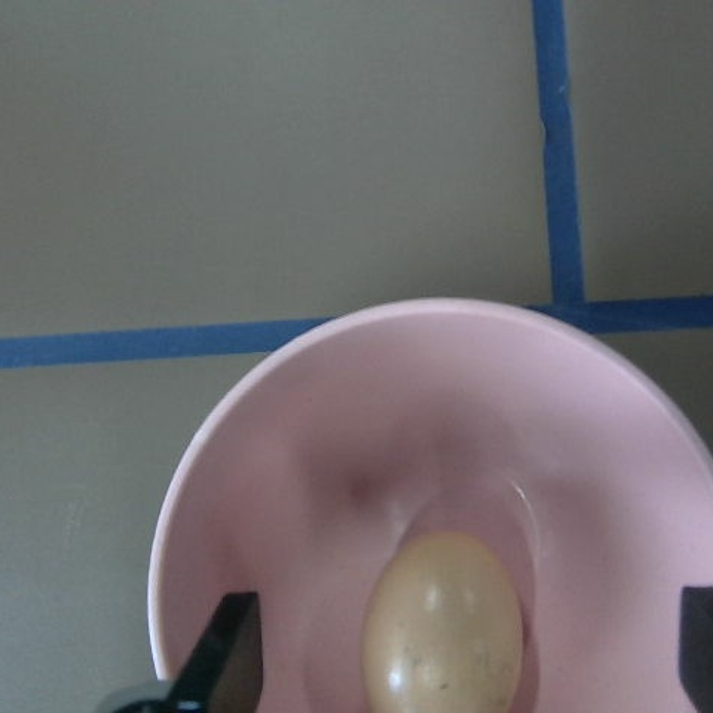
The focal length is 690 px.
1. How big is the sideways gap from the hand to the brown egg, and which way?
5 mm to the left.
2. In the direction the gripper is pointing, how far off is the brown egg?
14 mm.
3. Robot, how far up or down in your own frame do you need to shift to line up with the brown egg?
15 mm down.
